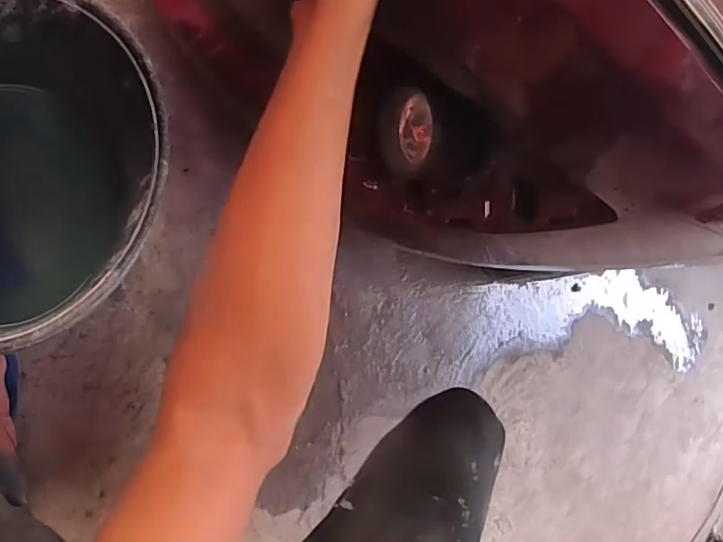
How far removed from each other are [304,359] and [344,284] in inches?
21.20

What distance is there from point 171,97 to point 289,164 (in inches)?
21.64

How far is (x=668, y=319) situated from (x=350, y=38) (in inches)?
58.63

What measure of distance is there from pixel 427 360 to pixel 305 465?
0.893 ft

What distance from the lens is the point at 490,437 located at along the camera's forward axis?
605 mm

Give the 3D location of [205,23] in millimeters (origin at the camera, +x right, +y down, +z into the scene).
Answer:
(-156, -258, 517)

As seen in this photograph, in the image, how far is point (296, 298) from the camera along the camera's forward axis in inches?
11.69

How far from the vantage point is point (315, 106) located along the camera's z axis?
27.7 centimetres

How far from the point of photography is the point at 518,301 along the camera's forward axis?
3.487ft

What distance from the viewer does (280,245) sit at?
0.931ft

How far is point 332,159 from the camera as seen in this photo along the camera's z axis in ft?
0.978

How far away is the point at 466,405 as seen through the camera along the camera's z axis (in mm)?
626

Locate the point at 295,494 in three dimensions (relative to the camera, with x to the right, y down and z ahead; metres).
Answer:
(-0.095, 0.336, 0.781)

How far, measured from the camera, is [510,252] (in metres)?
0.922

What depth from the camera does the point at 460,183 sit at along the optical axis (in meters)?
0.480

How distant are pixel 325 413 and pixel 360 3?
2.168 ft

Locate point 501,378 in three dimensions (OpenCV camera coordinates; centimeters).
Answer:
(26.7, 20.2, 101.4)

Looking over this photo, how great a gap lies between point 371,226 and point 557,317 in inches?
27.46
